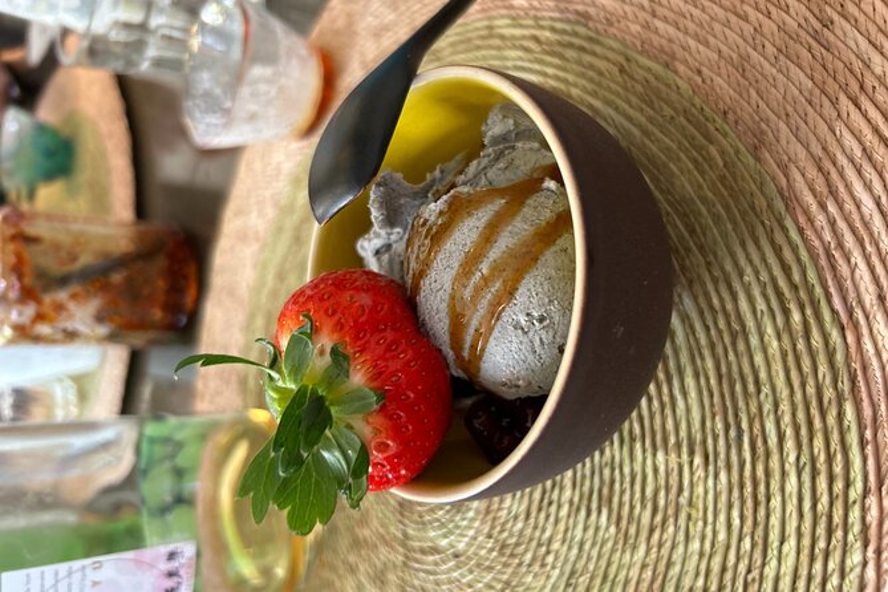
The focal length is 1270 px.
(1) How long would a straight line from the ceramic bowl located at (600, 274) to the strawberry located at (344, 397) be? Measure in cm. A rough figure will do. Leave out the unit.
Solution: 6
(2) How far back is the point at (583, 76) relative to the bowl rim located at (579, 280), as seen by the camera? Measure in cm. A rough figure will do. Leave out the unit.
Solution: 7
(3) Please verify whether the lens is less than 59 cm from the ceramic bowl located at (600, 274).
Solution: Yes.
(4) Could you work out the distance between the green strawberry calyx located at (305, 432) and the bowl rim located at (579, 280)? Measure in cm. A rough figure will do. Leave out the unit.
Solution: 7
(5) What's the depth of the strawberry located at (344, 397) in this frame? Measure in cm. A rough figure will do. Leave out the unit.
Solution: 28
(6) Let me know the depth of the green strawberry calyx. Measure in cm. A rough figure will do. Leave out the unit.
Solution: 27
(7) Is the camera more than 60 cm away from the ice cream scoop?
Solution: No.
